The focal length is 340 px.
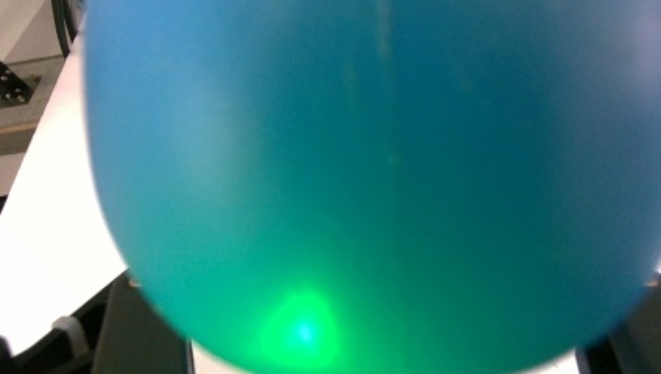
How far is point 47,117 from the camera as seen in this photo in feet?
0.936

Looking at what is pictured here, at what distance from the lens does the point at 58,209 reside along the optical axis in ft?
0.741

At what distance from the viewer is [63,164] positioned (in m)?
0.250

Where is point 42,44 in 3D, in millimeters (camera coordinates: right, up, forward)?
(-1393, 690, 1634)

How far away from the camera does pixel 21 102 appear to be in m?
1.447

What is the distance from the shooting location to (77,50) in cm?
34.4

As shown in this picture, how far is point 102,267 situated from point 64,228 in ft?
0.152

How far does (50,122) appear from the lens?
28.1 cm

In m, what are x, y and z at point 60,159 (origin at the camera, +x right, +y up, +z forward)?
(-0.203, 0.020, 0.253)

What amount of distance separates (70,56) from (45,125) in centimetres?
10.3

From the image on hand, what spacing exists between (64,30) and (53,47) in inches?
66.97

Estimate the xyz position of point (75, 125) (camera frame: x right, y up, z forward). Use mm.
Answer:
(-207, 50, 274)

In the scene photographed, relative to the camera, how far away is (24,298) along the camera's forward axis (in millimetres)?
191

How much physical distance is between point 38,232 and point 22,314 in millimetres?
54

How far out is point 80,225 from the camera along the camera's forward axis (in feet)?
0.710

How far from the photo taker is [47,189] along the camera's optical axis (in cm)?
23.8

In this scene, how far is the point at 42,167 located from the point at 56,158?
0.43 inches
